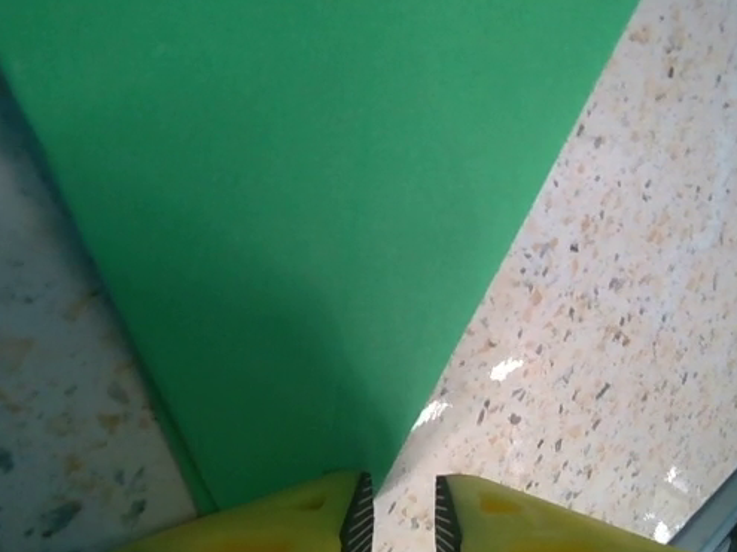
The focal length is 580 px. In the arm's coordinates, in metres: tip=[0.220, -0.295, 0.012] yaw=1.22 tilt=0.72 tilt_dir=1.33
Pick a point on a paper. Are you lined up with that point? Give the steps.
Paper: at (319, 185)
Going straight down, the gripper lands at: (382, 485)
Error right in the image ≈ -0.009 m
Error up in the image ≈ 0.052 m
Image right, in the arm's axes = (cos(yaw), sin(yaw)) = (cos(1.22), sin(1.22)) = (0.344, 0.939)
Image up, in the arm's axes = (-sin(yaw), cos(yaw)) = (-0.939, 0.344)
Move = error right × image right + error up × image up = -0.009 × (0.344, 0.939) + 0.052 × (-0.939, 0.344) = (-0.052, 0.009) m
Goal = tip + move = (0.220, -0.295) + (-0.052, 0.009) = (0.168, -0.286) m
Length of the move = √((-0.052)² + 0.009²) = 0.053 m
Lined up (within 0.02 m)? 0.053 ≥ 0.02, so no
